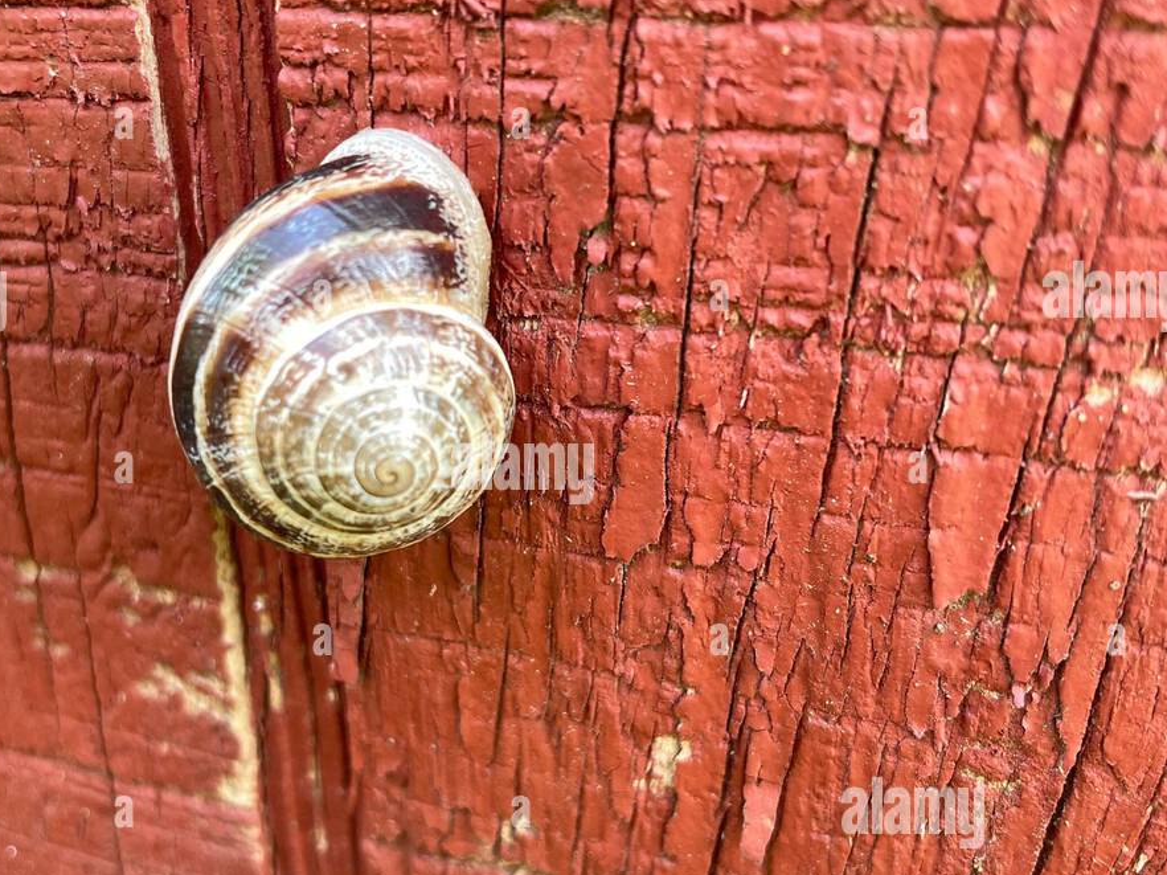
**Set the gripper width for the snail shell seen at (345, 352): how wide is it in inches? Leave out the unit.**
0.9

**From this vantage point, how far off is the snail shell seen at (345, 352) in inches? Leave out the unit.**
3.1

